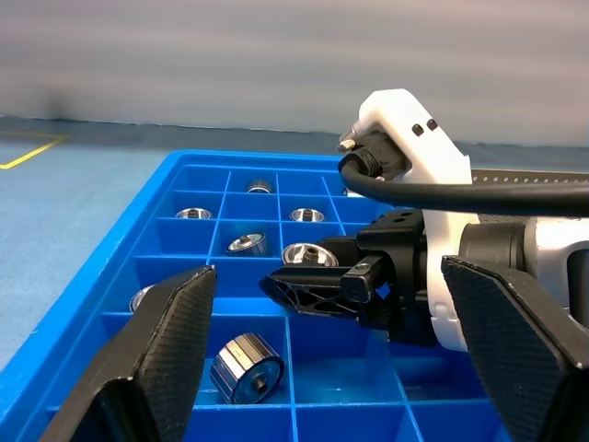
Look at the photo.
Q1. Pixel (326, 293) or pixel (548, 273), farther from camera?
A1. pixel (326, 293)

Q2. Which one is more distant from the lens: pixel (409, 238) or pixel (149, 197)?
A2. pixel (149, 197)

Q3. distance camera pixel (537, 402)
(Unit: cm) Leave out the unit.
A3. 6.6

